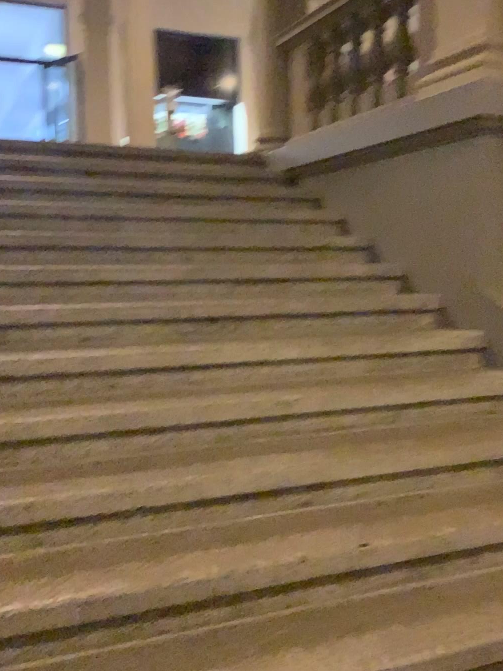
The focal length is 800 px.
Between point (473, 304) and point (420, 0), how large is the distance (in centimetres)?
170

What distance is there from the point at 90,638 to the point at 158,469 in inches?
24.8

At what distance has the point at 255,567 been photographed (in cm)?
212

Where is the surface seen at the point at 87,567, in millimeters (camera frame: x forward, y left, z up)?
(2074, 419, -591)

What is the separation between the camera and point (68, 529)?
225cm

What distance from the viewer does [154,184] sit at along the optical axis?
4.83 m

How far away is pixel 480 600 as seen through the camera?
84.8 inches

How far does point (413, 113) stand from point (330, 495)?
202 cm

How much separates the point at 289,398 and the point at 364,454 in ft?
1.30

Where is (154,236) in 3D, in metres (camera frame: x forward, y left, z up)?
(4.03, 0.49, 0.50)

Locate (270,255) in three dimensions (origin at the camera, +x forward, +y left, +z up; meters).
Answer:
(4.05, -0.10, 0.41)

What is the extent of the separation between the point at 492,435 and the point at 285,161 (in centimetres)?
263

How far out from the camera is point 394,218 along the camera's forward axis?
4.05 meters

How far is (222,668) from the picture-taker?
184 centimetres

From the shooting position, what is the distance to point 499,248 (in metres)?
3.52

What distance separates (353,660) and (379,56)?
3.71 m

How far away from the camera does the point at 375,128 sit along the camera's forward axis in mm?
4040

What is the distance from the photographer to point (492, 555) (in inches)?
95.5
